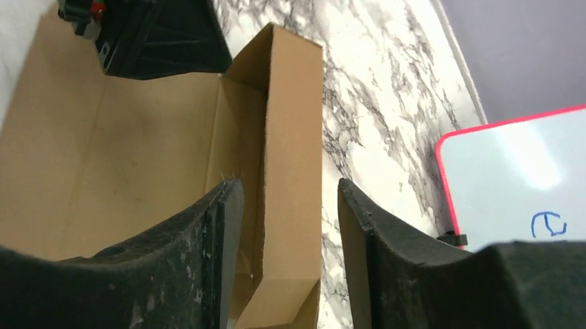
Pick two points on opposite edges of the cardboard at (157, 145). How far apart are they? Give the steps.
True span ≈ 22.2 cm
Opposite edges: (12, 101), (321, 196)
Apparent span = √((321 - 12)² + (196 - 101)²) = 323 px
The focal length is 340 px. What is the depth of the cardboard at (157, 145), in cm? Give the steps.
Distance from the camera = focal length × true span / apparent span = 340 × 22.2 / 323 = 23.4 cm
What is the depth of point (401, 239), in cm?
8.0
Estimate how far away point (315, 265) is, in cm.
21.7
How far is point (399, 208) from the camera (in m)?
0.41
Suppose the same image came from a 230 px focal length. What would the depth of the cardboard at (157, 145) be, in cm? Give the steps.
Distance from the camera = focal length × true span / apparent span = 230 × 22.2 / 323 = 15.8 cm
